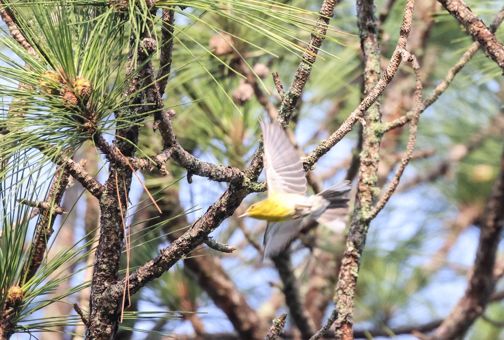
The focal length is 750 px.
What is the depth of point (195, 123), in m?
1.27
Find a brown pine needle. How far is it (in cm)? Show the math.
Position in the image: (126, 243)
Edges: (116, 172), (121, 322)
Apparent span = sqrt((121 - 116)^2 + (322 - 172)^2) = 150 px
Actual span: about 14.3 cm
Depth = focal length * actual span / apparent span = 750 * 14.3 / 150 = 71.5 cm
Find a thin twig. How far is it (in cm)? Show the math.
Position in the image: (408, 146)
Edges: (374, 217), (418, 62)
Apparent span = sqrt((418 - 374)^2 + (217 - 62)^2) = 161 px
Actual span: about 18.5 cm
Depth = focal length * actual span / apparent span = 750 * 18.5 / 161 = 86.2 cm
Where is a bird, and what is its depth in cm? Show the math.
Position in the image: (292, 195)
Edges: (266, 121), (303, 225)
Apparent span = sqrt((303 - 266)^2 + (225 - 121)^2) = 110 px
Actual span: about 13.2 cm
Depth = focal length * actual span / apparent span = 750 * 13.2 / 110 = 90.0 cm
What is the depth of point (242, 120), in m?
1.24
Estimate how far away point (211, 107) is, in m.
1.27
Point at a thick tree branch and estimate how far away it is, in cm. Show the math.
Position in the image: (368, 97)
Edges: (306, 168), (410, 8)
Apparent span = sqrt((410 - 306)^2 + (168 - 8)^2) = 191 px
Actual span: about 18.8 cm
Depth = focal length * actual span / apparent span = 750 * 18.8 / 191 = 73.8 cm
